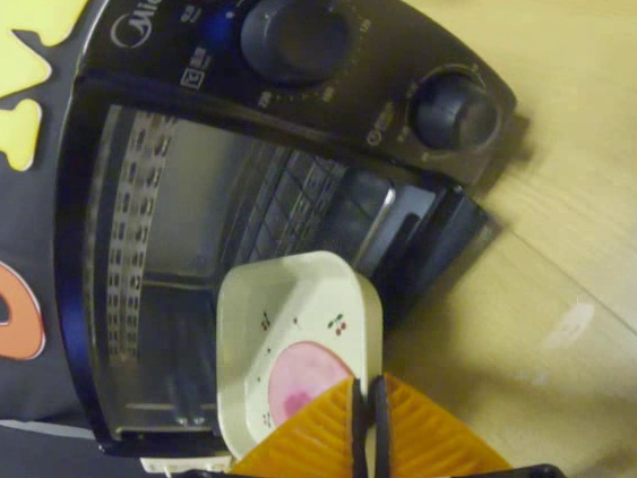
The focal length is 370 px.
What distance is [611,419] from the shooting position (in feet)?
0.346

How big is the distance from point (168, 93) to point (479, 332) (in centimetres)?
19.6

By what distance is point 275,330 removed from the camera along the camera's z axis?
20.9 centimetres

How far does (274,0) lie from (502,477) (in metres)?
0.151

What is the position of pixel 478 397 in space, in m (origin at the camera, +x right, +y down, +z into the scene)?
(0.089, 0.104, 0.175)

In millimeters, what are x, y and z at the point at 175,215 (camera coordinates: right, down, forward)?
(-156, -28, 371)

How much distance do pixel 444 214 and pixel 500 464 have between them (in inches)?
5.30

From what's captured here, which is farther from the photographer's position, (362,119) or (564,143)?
(564,143)

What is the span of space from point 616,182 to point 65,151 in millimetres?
221

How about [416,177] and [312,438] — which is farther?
[416,177]

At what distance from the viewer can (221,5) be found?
0.078m

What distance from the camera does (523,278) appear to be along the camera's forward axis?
0.165 metres

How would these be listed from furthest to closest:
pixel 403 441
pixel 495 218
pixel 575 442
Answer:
pixel 495 218, pixel 575 442, pixel 403 441

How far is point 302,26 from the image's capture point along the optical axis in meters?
0.086

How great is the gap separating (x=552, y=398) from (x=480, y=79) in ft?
0.579

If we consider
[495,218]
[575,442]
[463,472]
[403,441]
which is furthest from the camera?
[495,218]

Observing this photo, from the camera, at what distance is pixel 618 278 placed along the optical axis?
0.394ft

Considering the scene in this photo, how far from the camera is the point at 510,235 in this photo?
0.175 meters

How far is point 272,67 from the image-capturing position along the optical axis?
0.093 meters

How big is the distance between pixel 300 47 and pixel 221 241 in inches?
12.92

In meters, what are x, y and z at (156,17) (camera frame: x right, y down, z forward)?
(-0.046, -0.067, 0.073)

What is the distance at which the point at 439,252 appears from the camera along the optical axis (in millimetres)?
178
